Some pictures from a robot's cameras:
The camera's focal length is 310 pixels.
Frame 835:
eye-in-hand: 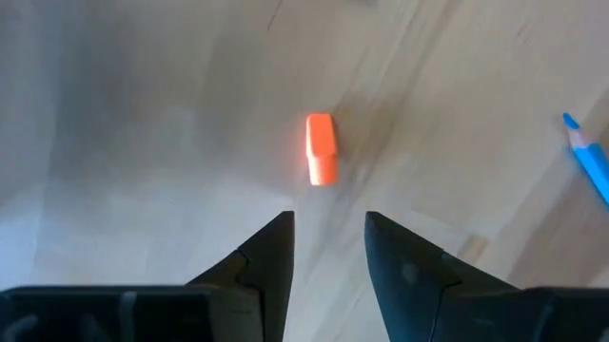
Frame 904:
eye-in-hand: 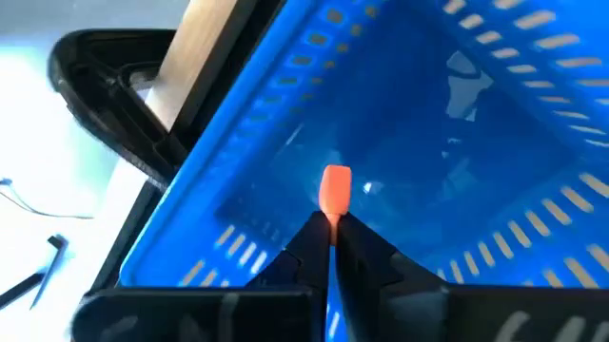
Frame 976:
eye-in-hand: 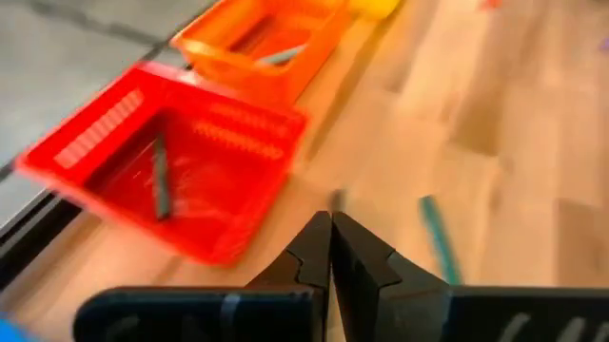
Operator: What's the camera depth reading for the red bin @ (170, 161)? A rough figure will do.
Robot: 25 cm
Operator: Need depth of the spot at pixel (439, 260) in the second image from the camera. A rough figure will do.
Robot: 13 cm
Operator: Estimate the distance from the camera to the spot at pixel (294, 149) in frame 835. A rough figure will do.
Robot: 11 cm
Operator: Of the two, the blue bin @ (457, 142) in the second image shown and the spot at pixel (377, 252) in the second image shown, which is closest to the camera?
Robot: The spot at pixel (377, 252) in the second image shown
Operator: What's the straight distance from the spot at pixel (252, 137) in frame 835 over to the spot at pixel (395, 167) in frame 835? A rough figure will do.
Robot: 5 cm
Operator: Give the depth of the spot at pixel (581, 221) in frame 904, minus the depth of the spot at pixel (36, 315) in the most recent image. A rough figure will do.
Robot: -9 cm
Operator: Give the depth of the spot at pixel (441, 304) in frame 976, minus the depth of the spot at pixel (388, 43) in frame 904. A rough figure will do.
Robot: -7 cm
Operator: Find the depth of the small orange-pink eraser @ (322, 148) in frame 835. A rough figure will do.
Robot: 11 cm
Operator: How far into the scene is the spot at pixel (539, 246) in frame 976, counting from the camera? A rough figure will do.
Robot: 20 cm
